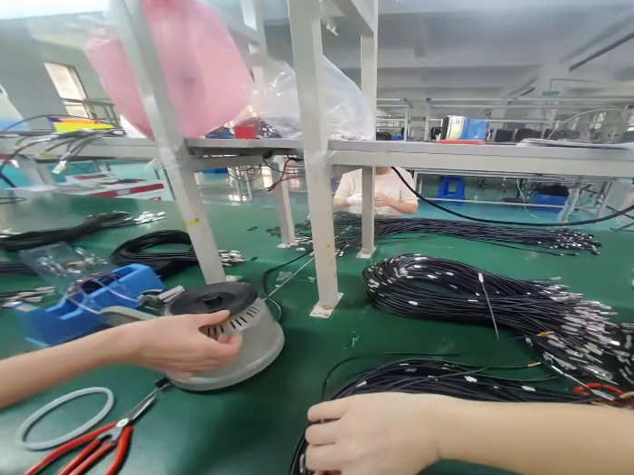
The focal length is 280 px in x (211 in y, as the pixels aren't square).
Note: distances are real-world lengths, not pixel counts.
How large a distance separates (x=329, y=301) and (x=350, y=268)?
19.2 centimetres

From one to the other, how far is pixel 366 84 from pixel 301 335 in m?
0.708

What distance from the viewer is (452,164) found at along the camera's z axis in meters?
0.446

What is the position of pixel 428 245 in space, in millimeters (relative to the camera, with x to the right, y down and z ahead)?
(360, 35, 863)

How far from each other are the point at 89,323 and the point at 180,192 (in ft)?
1.190

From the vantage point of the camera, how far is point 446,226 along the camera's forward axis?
3.343 ft

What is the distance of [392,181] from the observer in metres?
1.453

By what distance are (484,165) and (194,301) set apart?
1.782 ft

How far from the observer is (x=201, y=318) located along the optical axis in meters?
0.393

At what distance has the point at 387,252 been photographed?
2.770 feet

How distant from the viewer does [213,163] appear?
2.171ft

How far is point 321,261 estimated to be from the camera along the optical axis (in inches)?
21.79

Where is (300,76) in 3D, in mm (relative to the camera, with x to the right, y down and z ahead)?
(-20, -293, 395)

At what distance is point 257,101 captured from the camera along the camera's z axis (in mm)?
695

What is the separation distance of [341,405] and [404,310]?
1.052 ft

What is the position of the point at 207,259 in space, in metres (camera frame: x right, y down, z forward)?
(-0.226, 0.063, 0.702)

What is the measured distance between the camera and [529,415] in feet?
0.604
